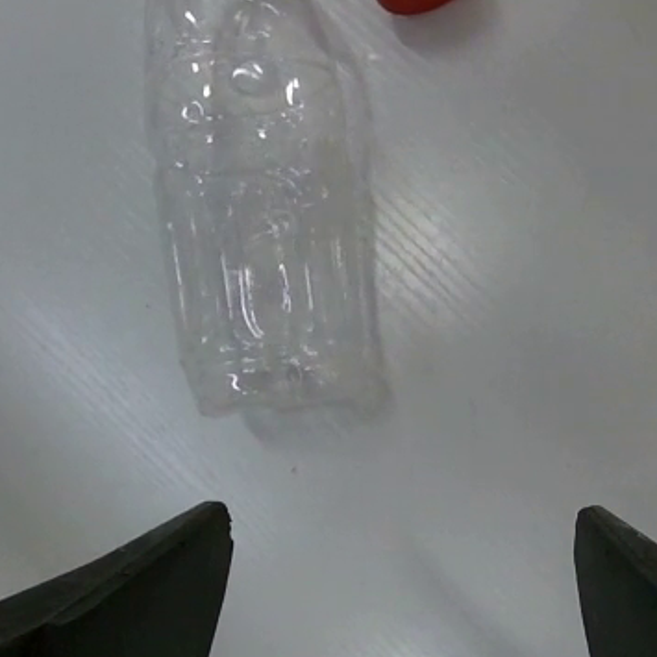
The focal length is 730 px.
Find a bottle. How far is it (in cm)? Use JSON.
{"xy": [256, 99], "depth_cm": 29.1}
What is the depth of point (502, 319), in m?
0.284
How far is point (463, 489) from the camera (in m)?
0.289
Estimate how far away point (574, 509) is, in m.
0.285
